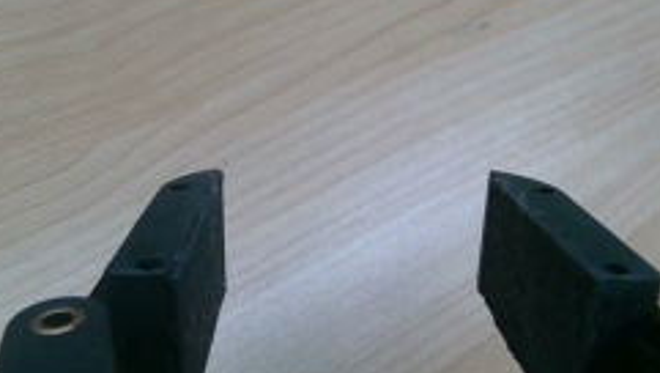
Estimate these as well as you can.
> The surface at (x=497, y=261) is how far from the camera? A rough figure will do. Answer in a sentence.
From the viewpoint of this photo, the surface at (x=497, y=261) is 10 cm away.
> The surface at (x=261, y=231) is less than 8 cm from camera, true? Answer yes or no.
No
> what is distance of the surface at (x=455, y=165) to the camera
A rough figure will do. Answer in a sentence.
From the viewpoint of this photo, the surface at (x=455, y=165) is 20 cm away.
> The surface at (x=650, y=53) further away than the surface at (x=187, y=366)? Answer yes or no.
Yes
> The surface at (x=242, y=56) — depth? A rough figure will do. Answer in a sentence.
The distance from the camera to the surface at (x=242, y=56) is 23 cm.
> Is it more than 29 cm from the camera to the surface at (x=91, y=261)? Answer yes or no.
No
